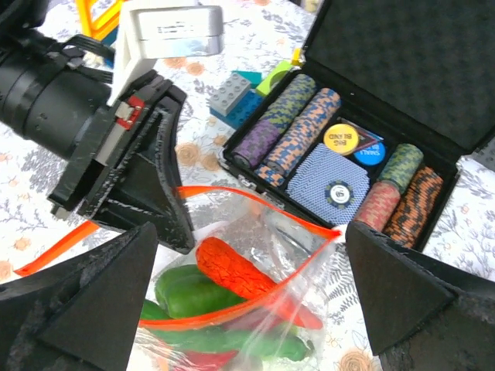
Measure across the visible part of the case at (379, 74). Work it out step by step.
Actual size: about 29.6 cm
Opposite edges: (312, 28), (483, 145)
Apparent size = sqrt((483 - 312)^2 + (145 - 28)^2) = 207 px
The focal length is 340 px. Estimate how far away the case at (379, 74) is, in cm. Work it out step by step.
Distance from the camera = focal length * actual size / apparent size = 340 * 29.6 / 207 = 48.6 cm
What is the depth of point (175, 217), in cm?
24.4
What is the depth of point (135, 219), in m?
0.243
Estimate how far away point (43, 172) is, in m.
0.476
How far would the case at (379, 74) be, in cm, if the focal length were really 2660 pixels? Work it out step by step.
Distance from the camera = focal length * actual size / apparent size = 2660 * 29.6 / 207 = 380.4 cm
